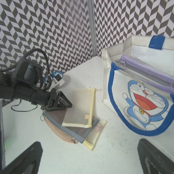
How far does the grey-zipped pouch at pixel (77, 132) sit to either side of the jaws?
1.2 inches to the left
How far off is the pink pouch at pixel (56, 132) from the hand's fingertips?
13.3 inches
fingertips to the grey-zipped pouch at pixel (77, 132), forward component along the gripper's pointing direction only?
8.3 inches
